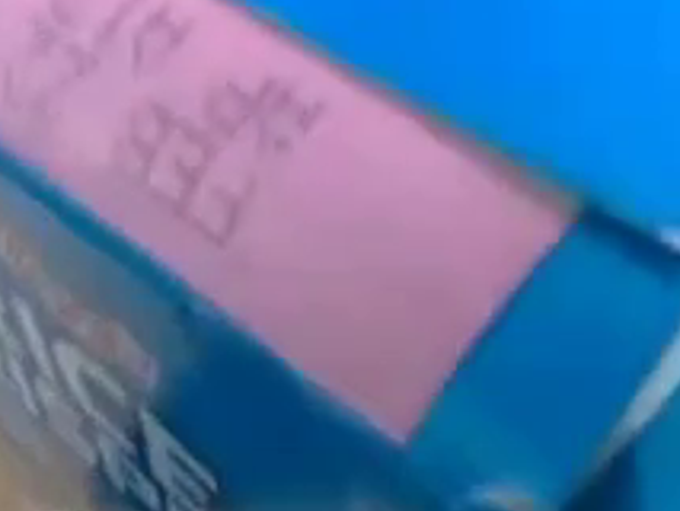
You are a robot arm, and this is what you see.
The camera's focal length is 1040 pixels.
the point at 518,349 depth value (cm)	4.6
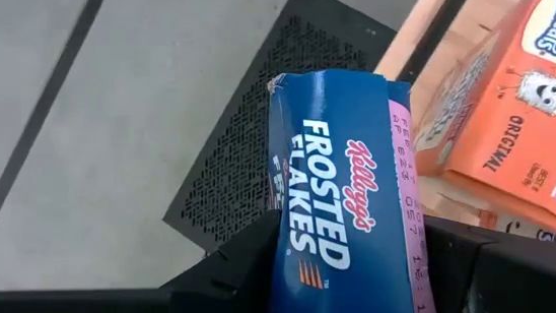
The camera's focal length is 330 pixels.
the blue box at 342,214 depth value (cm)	7.1
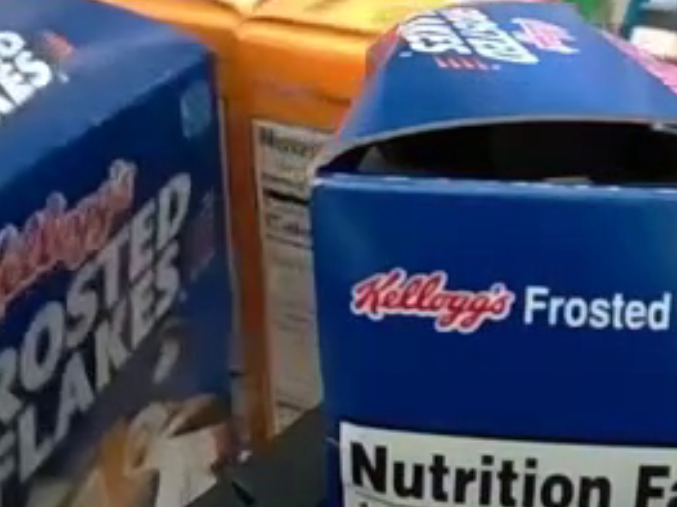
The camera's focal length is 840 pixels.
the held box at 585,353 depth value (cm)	6.5
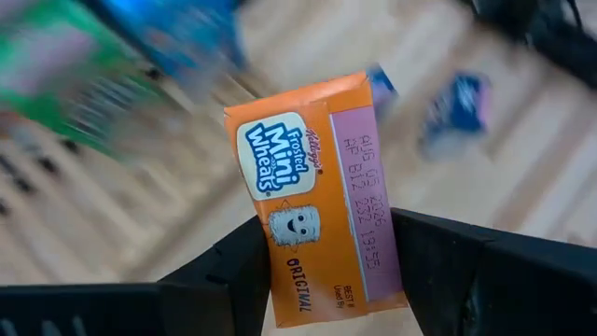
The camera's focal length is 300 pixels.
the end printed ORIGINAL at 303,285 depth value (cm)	9.1
